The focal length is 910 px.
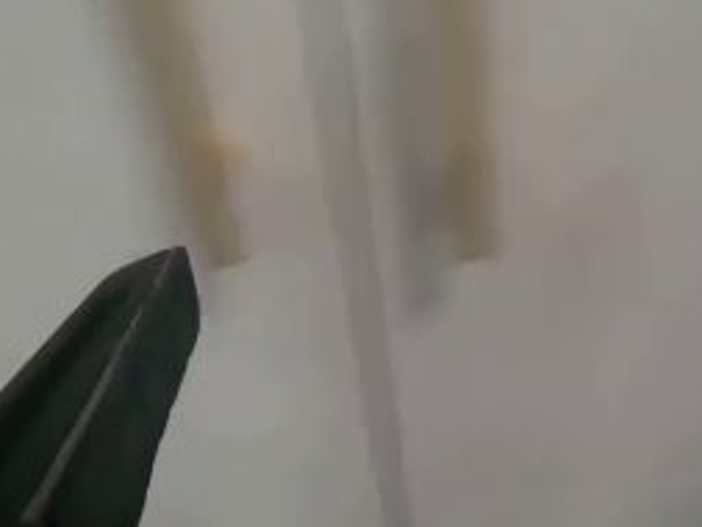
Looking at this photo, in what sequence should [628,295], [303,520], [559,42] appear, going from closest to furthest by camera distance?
[559,42]
[628,295]
[303,520]

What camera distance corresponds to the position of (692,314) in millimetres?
322

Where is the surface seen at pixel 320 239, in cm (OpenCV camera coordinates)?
(-0.9, -0.8, 31.3)

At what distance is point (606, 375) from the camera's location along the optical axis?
0.345 m

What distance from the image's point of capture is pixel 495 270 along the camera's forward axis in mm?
315

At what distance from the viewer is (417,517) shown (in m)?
0.410

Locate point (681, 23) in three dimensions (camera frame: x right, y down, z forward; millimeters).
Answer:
(96, -70, 254)

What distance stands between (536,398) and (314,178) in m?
0.132

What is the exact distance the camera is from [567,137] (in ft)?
0.918

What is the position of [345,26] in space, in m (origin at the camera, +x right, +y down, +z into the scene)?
(0.000, -0.068, 0.264)

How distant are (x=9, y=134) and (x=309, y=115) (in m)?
0.093

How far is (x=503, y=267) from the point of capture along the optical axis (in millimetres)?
314

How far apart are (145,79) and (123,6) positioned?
0.073 ft

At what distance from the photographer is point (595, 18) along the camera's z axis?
0.255 metres

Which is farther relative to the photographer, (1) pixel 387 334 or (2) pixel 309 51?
(1) pixel 387 334

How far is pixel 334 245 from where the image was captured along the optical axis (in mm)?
313

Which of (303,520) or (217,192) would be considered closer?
(217,192)

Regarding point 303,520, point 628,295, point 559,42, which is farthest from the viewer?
point 303,520

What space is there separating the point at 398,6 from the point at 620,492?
0.805ft

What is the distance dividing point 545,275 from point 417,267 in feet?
0.150

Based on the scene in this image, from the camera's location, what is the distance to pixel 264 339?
1.128 feet

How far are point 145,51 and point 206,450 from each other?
0.589ft

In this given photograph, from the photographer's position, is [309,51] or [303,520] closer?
[309,51]
